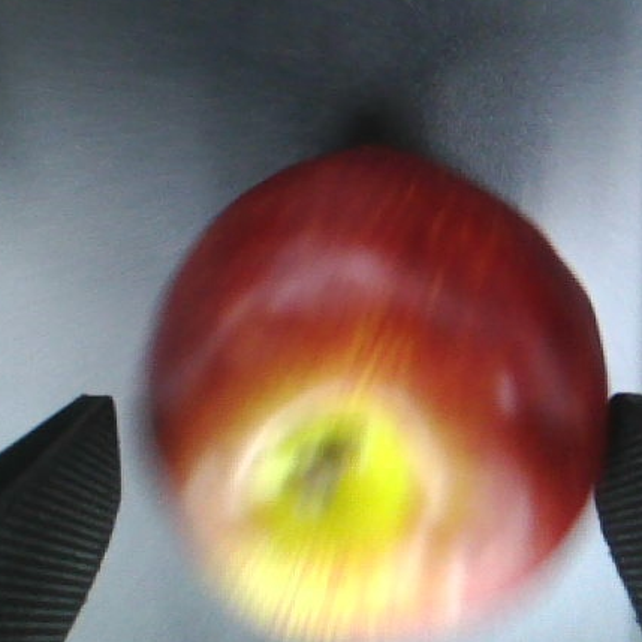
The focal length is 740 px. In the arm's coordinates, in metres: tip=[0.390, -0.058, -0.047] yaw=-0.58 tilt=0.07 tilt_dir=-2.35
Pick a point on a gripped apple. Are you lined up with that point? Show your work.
Gripped apple: at (379, 377)
Going straight down, the gripper lands at: (362, 453)
Gap right in the image ~ 0.002 m
Gap up in the image ~ 0.029 m
Image right, in the arm's axes = (cos(yaw), sin(yaw)) = (cos(-0.58), sin(-0.58)) = (0.836, -0.548)
Image up, in the arm's axes = (-sin(yaw), cos(yaw)) = (0.548, 0.836)
Move = gap right * image right + gap up * image up = 0.002 * (0.836, -0.548) + 0.029 * (0.548, 0.836) = (0.018, 0.023) m
New position = tip + move = (0.390, -0.058) + (0.018, 0.023) = (0.408, -0.035) m
Length of the move = sqrt(0.018**2 + 0.023**2) = 0.029 m
Lined up (within 0.02 m)? 0.029 >= 0.02, so no
